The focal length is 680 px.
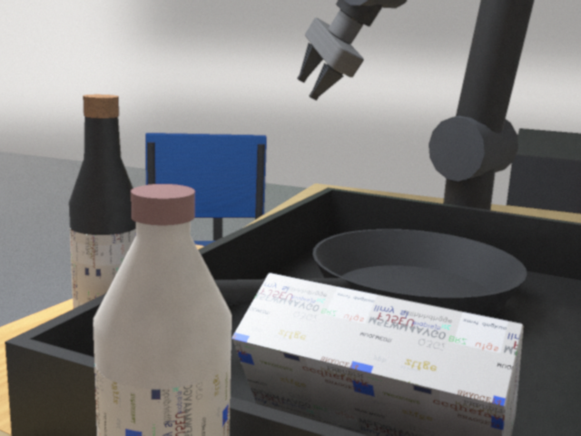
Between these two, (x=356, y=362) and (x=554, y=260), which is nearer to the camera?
(x=356, y=362)

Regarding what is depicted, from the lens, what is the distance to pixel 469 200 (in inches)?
39.04

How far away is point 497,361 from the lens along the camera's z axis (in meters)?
0.409

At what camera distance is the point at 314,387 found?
45.8cm

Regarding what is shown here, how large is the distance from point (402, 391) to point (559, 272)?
1.775 feet

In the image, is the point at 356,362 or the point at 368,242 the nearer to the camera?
the point at 356,362

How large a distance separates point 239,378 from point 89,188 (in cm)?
20.7

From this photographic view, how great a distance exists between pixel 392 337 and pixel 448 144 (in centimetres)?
59.4

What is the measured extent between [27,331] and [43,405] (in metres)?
0.054

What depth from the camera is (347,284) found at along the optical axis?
70.3 cm

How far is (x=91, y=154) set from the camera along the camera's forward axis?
1.930 ft

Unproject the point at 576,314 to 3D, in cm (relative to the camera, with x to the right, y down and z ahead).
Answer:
(31.8, 10.8, 75.9)

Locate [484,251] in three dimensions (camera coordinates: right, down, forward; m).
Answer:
(0.240, 0.041, 0.846)

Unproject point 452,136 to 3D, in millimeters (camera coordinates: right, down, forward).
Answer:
(230, -115, 972)

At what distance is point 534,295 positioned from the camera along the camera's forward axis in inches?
31.93

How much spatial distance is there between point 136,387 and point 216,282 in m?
0.281

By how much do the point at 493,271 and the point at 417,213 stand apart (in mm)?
158

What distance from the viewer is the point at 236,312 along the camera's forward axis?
2.375ft

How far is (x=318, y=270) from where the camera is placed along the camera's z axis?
866mm

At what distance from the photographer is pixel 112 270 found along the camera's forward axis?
0.602 m
